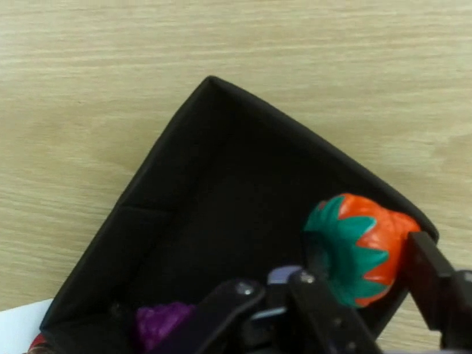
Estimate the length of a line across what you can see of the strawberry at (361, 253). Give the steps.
Physical span: about 4.1 cm
Opposite edges: (304, 226), (398, 271)
Span in the image = sqrt((398 - 304)^2 + (271 - 226)^2) = 104 px
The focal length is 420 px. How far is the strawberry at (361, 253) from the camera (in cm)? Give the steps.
Distance = focal length * physical span / span in the image = 420 * 4.1 / 104 = 16.6 cm
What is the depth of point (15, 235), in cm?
29.9
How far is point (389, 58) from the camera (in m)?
0.247
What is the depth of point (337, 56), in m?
0.253
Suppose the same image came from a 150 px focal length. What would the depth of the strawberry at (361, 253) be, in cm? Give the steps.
Distance = focal length * physical span / span in the image = 150 * 4.1 / 104 = 5.9 cm
